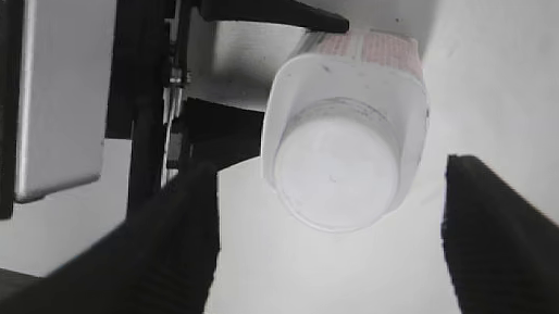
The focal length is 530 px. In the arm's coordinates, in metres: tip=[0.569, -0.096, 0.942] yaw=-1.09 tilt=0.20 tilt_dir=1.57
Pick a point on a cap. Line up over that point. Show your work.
Cap: at (337, 162)
Spot straight below the gripper: (354, 126)
Gap right in the image: about -0.005 m
Gap up in the image: about -0.011 m
Image right, in the arm's axes = (cos(yaw), sin(yaw)) = (cos(-1.09), sin(-1.09)) = (0.462, -0.887)
Image up, in the arm's axes = (-sin(yaw), cos(yaw)) = (0.887, 0.462)
Move = gap right * image right + gap up * image up = -0.005 * (0.462, -0.887) + (-0.011) * (0.887, 0.462) = (-0.012, -0.001) m
Goal = tip + move = (0.569, -0.096) + (-0.012, -0.001) = (0.557, -0.097) m
Distance to move = sqrt((-0.012)^2 + (-0.001)^2) = 0.012 m
Lined up before the move (within 0.02 m)? 0.012 < 0.02, so yes
